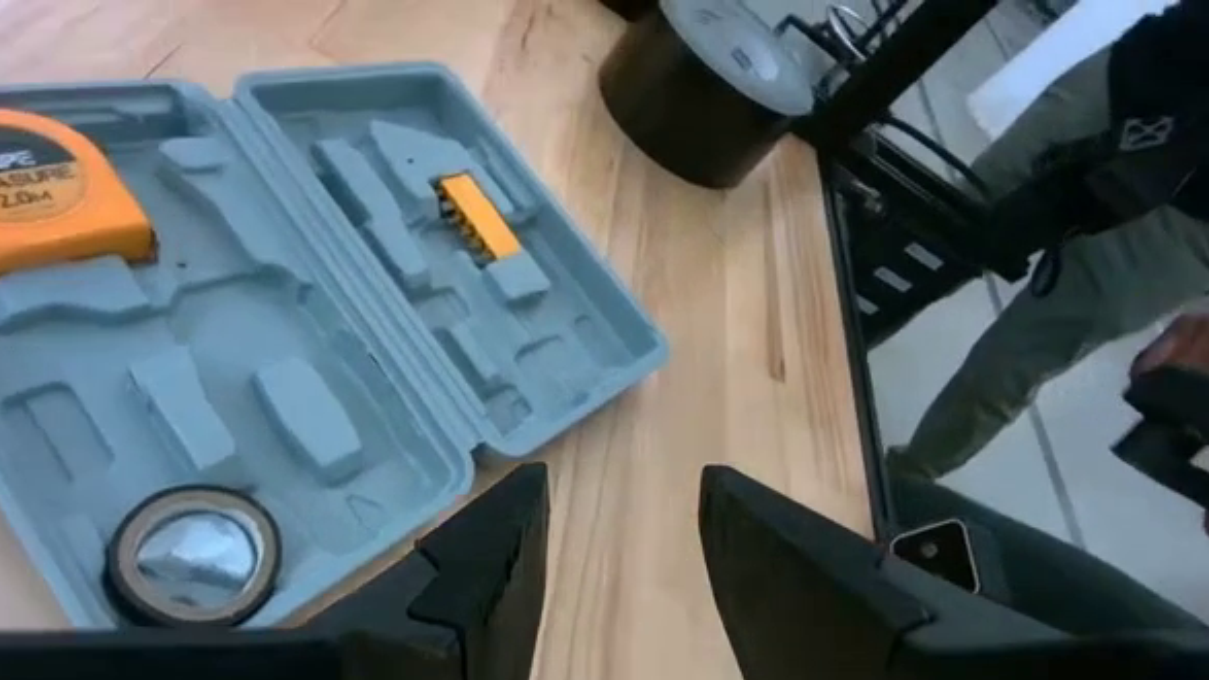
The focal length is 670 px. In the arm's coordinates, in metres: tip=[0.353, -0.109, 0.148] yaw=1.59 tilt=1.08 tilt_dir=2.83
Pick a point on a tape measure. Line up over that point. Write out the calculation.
Tape measure: pixel (23, 202)
Spot straight below the gripper: (372, 675)
Offset right in the picture ≈ -0.141 m
Offset up in the picture ≈ 0.118 m
Picture right, in the arm's axes = (cos(yaw), sin(yaw)) = (cos(1.59), sin(1.59)) = (-0.019, 1.000)
Picture up, in the arm's axes = (-sin(yaw), cos(yaw)) = (-1.000, -0.019)
Move = offset right × picture right + offset up × picture up = -0.141 × (-0.019, 1.000) + 0.118 × (-1.000, -0.019) = (-0.115, -0.143) m
Target = tip + move = (0.353, -0.109) + (-0.115, -0.143) = (0.238, -0.252) m
Length of the move = √((-0.115)² + (-0.143)²) = 0.184 m
Lined up to begin with (within 0.02 m)? 0.184 ≥ 0.02, so no
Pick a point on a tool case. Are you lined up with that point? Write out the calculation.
Tool case: pixel (297, 363)
Spot straight below the gripper: (372, 675)
Offset right in the picture ≈ -0.049 m
Offset up in the picture ≈ 0.099 m
Picture right, in the arm's axes = (cos(yaw), sin(yaw)) = (cos(1.59), sin(1.59)) = (-0.019, 1.000)
Picture up, in the arm's axes = (-sin(yaw), cos(yaw)) = (-1.000, -0.019)
Move = offset right × picture right + offset up × picture up = -0.049 × (-0.019, 1.000) + 0.099 × (-1.000, -0.019) = (-0.098, -0.051) m
Target = tip + move = (0.353, -0.109) + (-0.098, -0.051) = (0.255, -0.160) m
Length of the move = √((-0.098)² + (-0.051)²) = 0.110 m
Lined up (within 0.02 m)? 0.110 ≥ 0.02, so no
